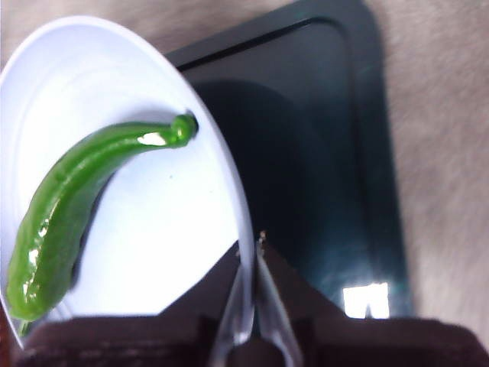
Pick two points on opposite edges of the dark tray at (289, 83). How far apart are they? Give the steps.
Physical span ≈ 13.2 cm
Opposite edges: (261, 17), (369, 283)
Span in the image = √((369 - 261)² + (283 - 17)²) = 287 px
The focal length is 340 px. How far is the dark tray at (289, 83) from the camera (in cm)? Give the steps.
Depth = focal length × physical span / span in the image = 340 × 13.2 / 287 = 15.6 cm
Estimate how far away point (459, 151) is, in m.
0.134
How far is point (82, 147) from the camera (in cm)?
15.5
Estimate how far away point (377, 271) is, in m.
0.145
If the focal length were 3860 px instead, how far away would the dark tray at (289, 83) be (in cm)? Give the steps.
Depth = focal length × physical span / span in the image = 3860 × 13.2 / 287 = 177.5 cm
